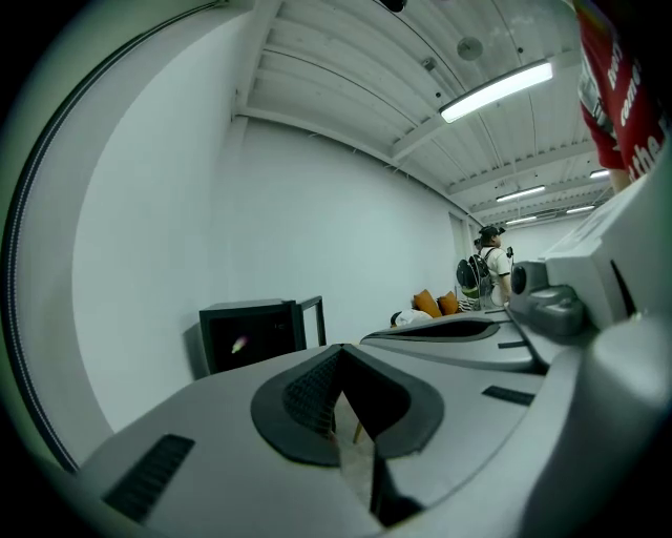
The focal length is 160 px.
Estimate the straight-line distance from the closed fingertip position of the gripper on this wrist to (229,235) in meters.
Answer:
1.26

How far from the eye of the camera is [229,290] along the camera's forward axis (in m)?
0.99

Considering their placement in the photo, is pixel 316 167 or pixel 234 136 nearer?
pixel 234 136

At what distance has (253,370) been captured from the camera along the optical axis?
0.07 m

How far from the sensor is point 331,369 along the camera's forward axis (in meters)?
0.09

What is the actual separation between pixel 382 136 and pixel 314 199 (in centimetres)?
137.6

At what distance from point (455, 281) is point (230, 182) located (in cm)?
385.5

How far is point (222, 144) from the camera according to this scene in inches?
37.58

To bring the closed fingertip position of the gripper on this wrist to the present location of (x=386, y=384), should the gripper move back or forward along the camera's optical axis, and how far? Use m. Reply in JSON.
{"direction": "back", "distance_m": 0.048}

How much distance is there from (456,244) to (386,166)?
2.54 metres

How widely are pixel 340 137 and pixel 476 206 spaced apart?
14.138ft

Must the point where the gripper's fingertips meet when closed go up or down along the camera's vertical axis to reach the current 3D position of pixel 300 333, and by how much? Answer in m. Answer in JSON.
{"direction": "down", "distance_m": 0.219}

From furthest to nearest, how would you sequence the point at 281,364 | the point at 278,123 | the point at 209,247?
the point at 278,123
the point at 209,247
the point at 281,364

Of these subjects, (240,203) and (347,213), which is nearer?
(240,203)

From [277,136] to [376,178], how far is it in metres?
1.31

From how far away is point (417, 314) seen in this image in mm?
1674

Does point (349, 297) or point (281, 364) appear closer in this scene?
point (281, 364)

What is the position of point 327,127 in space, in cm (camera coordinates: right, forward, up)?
(-13.6, 138.8, 150.2)

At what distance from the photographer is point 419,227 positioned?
2322 millimetres

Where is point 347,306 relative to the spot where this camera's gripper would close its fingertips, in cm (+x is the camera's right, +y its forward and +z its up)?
(6.2, 138.1, -32.6)

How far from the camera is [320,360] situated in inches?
3.20

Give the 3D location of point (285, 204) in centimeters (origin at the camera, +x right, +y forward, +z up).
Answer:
(-47.2, 128.1, 54.0)

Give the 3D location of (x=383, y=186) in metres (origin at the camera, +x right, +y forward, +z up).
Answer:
(0.601, 1.994, 1.096)

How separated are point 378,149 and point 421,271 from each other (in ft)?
5.95

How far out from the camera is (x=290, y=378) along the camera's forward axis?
0.204ft

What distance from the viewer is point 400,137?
1.71 meters

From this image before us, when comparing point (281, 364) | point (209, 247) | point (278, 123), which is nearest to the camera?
point (281, 364)
